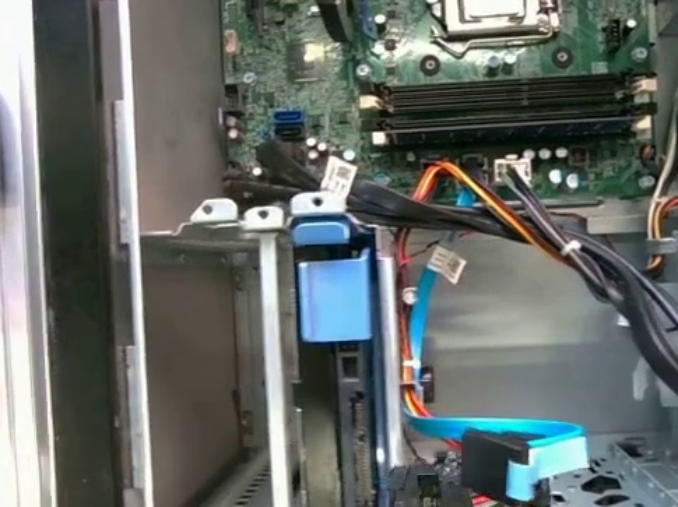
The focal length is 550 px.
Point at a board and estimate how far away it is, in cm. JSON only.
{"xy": [284, 63], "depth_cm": 31.9}
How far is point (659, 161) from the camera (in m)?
0.310
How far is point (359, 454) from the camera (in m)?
0.184
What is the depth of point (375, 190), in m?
0.248
